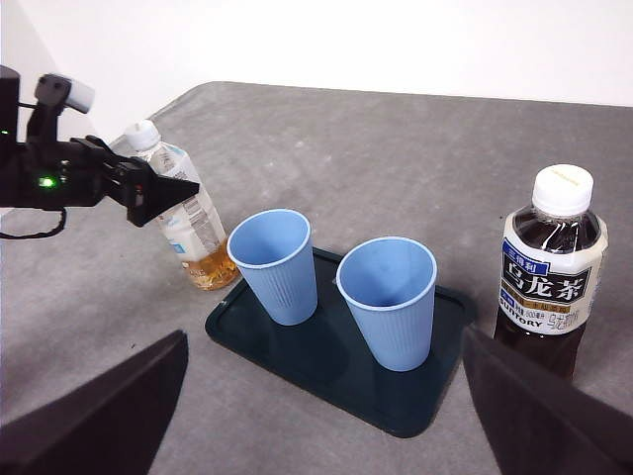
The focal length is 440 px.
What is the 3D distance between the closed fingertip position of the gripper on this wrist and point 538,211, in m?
0.203

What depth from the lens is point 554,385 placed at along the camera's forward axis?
0.089m

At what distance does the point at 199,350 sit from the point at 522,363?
1.434 feet

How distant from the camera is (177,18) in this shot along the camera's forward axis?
3.169 feet

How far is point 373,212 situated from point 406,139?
179 millimetres

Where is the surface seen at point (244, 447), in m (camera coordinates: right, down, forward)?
(-0.070, 0.187, 0.396)

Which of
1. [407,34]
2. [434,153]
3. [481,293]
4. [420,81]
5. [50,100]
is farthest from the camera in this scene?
[420,81]

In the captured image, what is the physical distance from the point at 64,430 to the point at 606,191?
0.600 metres

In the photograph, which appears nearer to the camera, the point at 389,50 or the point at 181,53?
the point at 389,50

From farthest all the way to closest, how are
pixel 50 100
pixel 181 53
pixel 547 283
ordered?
1. pixel 181 53
2. pixel 50 100
3. pixel 547 283

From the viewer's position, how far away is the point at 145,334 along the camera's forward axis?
0.519m

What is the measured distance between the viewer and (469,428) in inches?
14.53

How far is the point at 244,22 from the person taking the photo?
891mm

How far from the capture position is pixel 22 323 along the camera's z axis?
0.578m

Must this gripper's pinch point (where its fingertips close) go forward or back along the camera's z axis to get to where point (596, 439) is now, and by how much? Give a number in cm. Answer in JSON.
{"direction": "back", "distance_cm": 5.2}

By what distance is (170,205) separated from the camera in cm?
44.2

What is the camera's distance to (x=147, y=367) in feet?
0.324

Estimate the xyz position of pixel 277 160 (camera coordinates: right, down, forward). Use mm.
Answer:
(-78, -125, 742)

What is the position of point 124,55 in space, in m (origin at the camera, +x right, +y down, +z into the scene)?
(-0.504, -0.454, 1.128)

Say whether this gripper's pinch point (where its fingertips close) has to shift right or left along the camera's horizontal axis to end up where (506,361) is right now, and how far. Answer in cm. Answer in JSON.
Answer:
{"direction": "right", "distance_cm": 3.9}

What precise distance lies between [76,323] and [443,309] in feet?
1.451

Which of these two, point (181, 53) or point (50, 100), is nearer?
point (50, 100)

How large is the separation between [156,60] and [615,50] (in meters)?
0.951

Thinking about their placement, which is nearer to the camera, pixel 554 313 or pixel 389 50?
pixel 554 313

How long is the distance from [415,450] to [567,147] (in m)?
0.458

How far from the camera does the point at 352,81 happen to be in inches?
33.96

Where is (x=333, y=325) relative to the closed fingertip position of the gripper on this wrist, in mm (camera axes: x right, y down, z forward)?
(9, 64, 346)
